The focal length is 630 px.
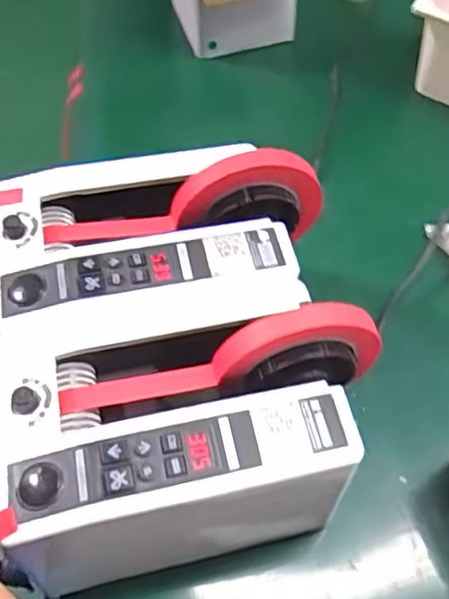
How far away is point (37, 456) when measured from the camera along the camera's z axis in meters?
0.369

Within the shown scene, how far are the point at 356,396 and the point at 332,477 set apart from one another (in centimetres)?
17.6

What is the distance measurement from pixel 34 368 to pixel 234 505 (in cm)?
14.6

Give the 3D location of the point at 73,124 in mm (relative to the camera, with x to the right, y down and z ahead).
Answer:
(-217, -254, 929)

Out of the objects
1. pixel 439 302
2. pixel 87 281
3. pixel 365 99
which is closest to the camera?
pixel 87 281

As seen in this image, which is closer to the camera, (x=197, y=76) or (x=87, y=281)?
(x=87, y=281)

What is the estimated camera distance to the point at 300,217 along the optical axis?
49.5cm

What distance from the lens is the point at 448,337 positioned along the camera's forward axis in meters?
0.570

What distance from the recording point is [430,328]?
0.572 meters

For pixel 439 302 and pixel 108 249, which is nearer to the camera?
pixel 108 249

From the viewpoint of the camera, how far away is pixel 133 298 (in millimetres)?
421

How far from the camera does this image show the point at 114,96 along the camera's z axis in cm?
91.7

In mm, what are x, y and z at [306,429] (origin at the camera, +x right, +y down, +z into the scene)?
(49, 77, 374)

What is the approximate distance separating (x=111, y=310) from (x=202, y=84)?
52.8cm

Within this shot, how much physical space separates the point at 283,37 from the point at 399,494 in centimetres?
56.9

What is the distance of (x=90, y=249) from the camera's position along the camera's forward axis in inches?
17.43

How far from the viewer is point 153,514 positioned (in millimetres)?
352

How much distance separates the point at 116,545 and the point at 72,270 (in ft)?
0.578

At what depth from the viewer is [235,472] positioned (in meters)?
0.356

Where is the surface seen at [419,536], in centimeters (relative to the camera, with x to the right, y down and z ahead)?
(15.0, 18.2, 48.1)

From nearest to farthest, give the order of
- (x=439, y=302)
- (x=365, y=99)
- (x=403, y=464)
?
(x=403, y=464), (x=439, y=302), (x=365, y=99)

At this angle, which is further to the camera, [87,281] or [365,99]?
[365,99]

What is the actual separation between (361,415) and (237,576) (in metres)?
0.162
